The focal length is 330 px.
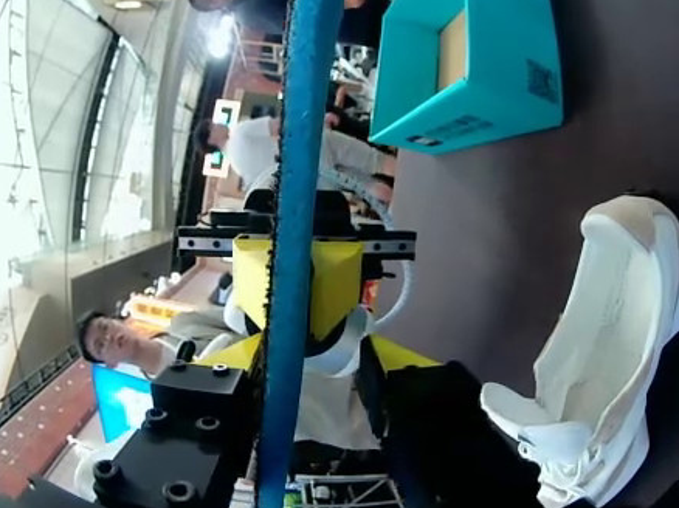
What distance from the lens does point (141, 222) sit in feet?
19.657

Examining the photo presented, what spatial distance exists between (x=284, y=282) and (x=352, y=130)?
2.932 meters

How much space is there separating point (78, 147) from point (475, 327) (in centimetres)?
623.0

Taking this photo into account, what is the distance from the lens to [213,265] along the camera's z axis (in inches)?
269.99

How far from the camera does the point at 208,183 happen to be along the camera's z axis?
6696 mm

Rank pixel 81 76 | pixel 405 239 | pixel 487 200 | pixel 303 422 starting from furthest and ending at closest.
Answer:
pixel 81 76
pixel 303 422
pixel 487 200
pixel 405 239

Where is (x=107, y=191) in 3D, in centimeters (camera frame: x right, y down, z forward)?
(-438.3, -108.0, 497.4)

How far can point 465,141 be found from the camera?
1.527ft

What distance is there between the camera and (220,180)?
6719 millimetres

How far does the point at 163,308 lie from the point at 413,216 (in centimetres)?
497.2

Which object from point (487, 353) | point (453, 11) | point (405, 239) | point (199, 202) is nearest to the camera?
point (405, 239)

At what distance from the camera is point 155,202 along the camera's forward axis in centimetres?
608.5

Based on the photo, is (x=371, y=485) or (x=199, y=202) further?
(x=199, y=202)

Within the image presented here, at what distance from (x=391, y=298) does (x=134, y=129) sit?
252.64 inches

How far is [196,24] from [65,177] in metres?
3.917

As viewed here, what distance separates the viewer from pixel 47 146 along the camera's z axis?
133.60 inches

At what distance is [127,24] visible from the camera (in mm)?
3936

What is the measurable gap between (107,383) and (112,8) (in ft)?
20.755

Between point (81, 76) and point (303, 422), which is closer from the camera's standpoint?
point (303, 422)

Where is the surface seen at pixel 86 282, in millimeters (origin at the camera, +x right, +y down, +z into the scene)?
(-4208, 620, 4264)

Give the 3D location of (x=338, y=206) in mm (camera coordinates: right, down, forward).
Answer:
(0, -27, 186)

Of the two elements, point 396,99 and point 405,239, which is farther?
point 396,99

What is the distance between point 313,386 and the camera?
0.972 m
